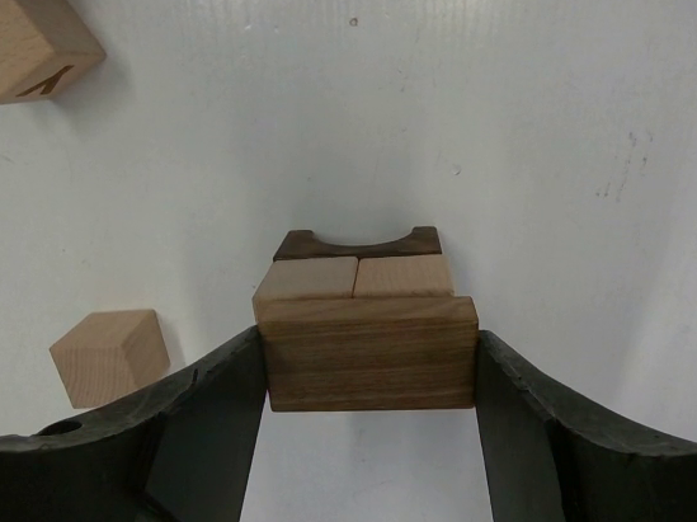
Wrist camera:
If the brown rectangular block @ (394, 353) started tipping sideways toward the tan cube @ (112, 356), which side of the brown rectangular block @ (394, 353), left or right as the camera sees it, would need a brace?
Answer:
left
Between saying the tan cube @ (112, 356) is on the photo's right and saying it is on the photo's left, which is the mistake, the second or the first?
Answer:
the first
